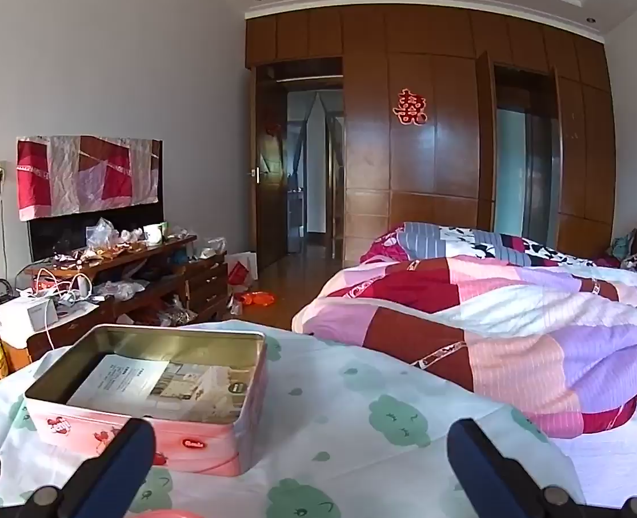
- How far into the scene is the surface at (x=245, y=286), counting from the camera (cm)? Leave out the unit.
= 279.2
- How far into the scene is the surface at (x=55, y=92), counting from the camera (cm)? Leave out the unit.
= 122.5
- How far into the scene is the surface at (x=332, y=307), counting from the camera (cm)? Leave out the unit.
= 66.5
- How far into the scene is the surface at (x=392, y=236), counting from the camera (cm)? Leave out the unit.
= 149.7
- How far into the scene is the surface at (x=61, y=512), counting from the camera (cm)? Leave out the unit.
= 4.5
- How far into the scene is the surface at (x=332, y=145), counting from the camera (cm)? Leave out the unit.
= 409.5
